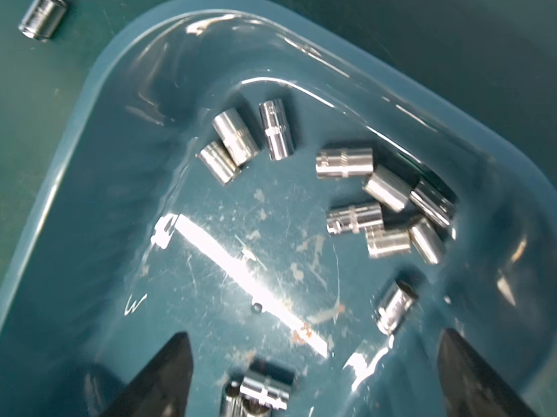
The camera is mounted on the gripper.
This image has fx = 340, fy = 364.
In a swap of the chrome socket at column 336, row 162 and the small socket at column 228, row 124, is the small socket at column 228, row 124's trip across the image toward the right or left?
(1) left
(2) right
2
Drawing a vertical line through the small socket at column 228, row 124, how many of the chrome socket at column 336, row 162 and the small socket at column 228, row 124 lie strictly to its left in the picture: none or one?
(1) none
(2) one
1
